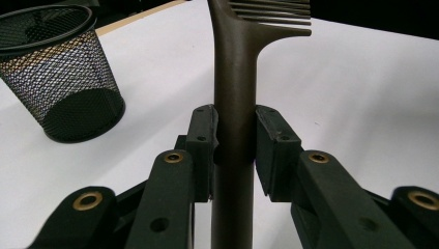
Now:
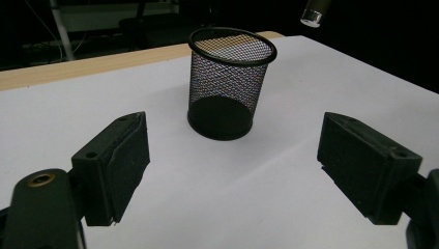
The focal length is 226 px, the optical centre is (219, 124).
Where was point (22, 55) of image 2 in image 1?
out of view
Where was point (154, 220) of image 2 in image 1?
out of view
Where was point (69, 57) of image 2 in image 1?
out of view
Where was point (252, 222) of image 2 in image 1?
hidden
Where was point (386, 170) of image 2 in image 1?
on the gripper
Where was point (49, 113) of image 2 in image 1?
out of view
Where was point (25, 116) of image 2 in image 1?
out of view
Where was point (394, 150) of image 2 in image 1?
on the gripper
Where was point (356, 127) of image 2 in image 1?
on the gripper
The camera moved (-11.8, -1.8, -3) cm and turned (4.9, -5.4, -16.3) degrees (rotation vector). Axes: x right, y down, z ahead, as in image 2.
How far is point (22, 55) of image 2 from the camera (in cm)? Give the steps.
In image 1: out of view, so can't triangulate
Depth by eye ~ 124.4 cm
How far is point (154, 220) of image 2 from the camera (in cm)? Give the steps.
In image 1: out of view, so can't triangulate
Depth by eye ~ 18.0 cm
